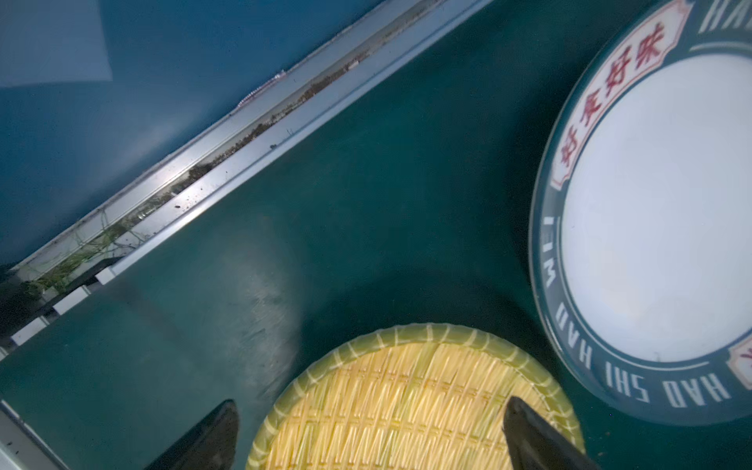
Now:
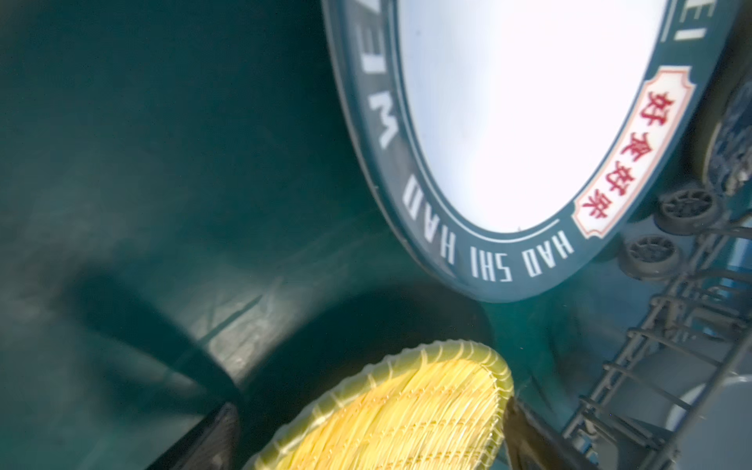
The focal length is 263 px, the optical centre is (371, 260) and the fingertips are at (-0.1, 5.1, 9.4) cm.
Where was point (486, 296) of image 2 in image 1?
[620, 405]
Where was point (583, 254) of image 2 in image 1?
[743, 404]
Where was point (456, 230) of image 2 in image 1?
[593, 345]
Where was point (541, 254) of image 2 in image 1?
[686, 389]
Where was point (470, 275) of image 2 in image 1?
[606, 384]
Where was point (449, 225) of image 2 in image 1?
[587, 340]
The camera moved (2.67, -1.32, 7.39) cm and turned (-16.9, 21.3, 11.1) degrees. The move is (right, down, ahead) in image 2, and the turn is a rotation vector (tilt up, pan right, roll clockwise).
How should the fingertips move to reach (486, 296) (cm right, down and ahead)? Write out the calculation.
In image 1: (620, 405)
Lens distortion: small, but non-square pixels can throw off triangulation
Estimated depth ≈ 10.7 cm
Right of the camera ≈ 4.7 cm
Down from the camera ≈ 1.3 cm
Offset = (right, down, depth) − fingertips = (4.7, 1.3, 10.7) − (-0.1, 5.1, 9.4) = (4.8, -3.8, 1.3) cm
Would the fingertips close on that exact spot? no
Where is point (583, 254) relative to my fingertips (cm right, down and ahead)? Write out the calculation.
In image 1: (743, 404)
Lens distortion: small
Corrected for the turn = (743, 404) rotated by (16.9, -21.3, -11.1) degrees = (540, 248)
Parallax in x = 540 − 583 = -43 px
Pixels from centre = 540 − 371 = 169 px
Depth = (focal length × move right − pixels from centre × move ahead) / parallax = (263 × 2.67 − 169 × 7.39) / (-43) = (702.21 − 1248.91) / (-43) = -546.7 / (-43) = 12.7 cm
Right of the camera = (x − centre x) × depth / focal length = (583 − 371) × 12.7 / 263 = 10.2 cm
Down from the camera = (y − centre y) × depth / focal length = (254 − 260) × 12.7 / 263 = -0.3 cm
Offset = (right, down, depth) − fingertips = (10.2, -0.3, 12.7) − (-0.1, 5.1, 9.4) = (10.3, -5.4, 3.3) cm
Would the fingertips close on that exact spot? no
